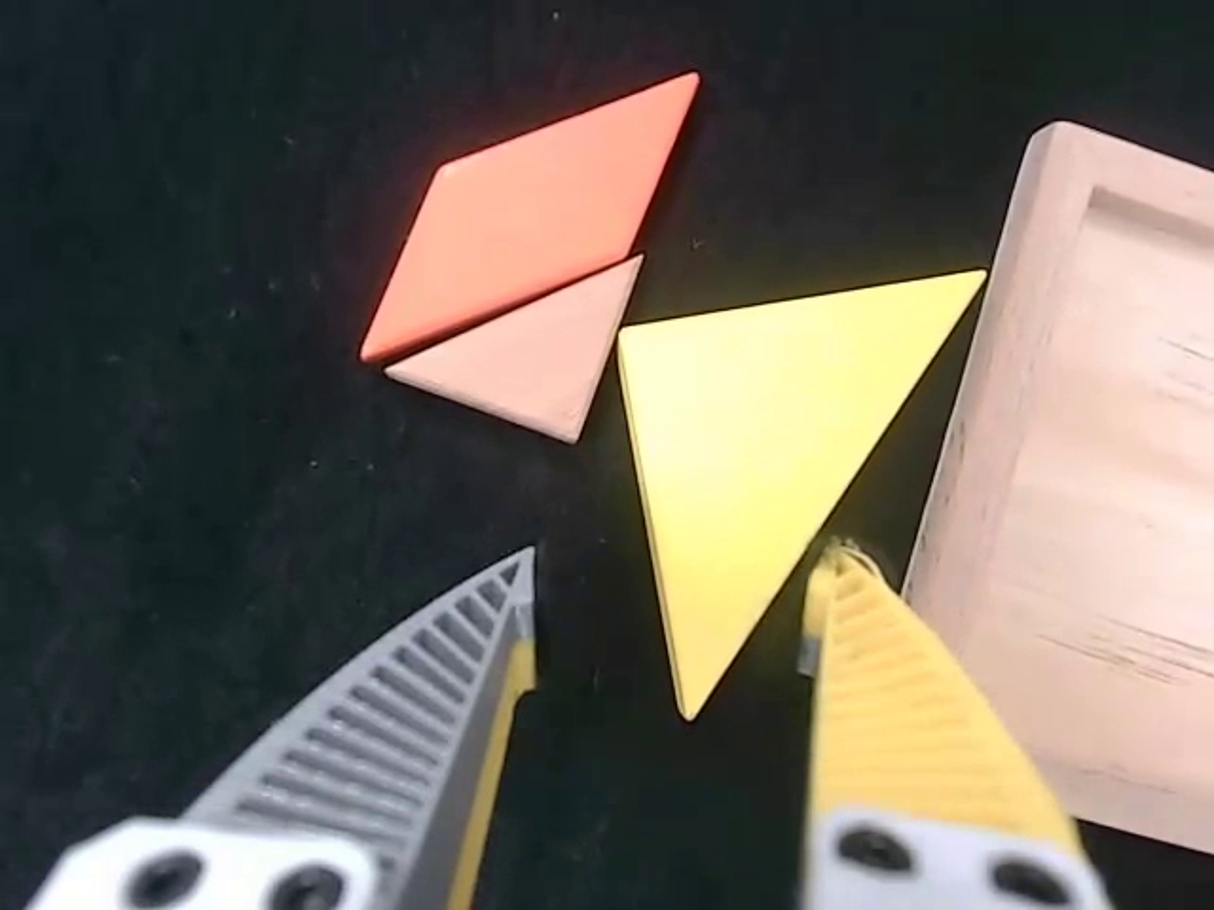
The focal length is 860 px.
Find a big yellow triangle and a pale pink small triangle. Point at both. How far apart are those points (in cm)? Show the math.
Big yellow triangle: pixel (759, 436), depth ≈ 14.8 cm
Pale pink small triangle: pixel (535, 353), depth ≈ 14.4 cm
Offset across the image ≈ 4.1 cm
Depth offset = 14.8 − 14.4 = 0.4 cm
Distance = √(offset across the image² + depth offset²) = √(4.1² + 0.4²) = 4.1 cm
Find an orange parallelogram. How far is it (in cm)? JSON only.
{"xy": [533, 211], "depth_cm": 14.4}
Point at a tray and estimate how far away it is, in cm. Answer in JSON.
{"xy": [1082, 476], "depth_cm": 15.9}
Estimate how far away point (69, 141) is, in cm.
14.6
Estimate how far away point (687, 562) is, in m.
0.147
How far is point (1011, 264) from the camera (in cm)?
15.6
